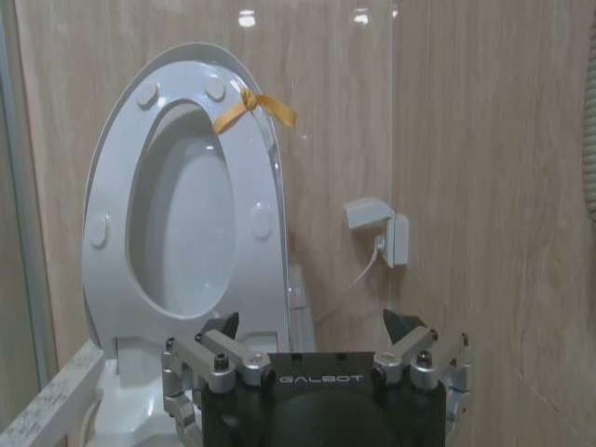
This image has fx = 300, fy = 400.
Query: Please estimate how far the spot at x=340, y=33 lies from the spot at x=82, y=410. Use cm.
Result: Around 89.9 centimeters.
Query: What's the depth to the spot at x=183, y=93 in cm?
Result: Somewhere near 55.2 centimeters.
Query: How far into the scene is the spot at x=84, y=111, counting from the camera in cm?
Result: Close to 87.5 centimeters.
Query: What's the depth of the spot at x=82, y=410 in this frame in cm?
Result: Around 56.8 centimeters.
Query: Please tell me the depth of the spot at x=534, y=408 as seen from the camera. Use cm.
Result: The depth is 35.6 centimeters.
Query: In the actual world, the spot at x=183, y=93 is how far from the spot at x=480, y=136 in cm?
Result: I get 50.5 centimeters.
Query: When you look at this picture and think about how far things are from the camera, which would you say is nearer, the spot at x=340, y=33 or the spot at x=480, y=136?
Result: The spot at x=480, y=136 is closest.
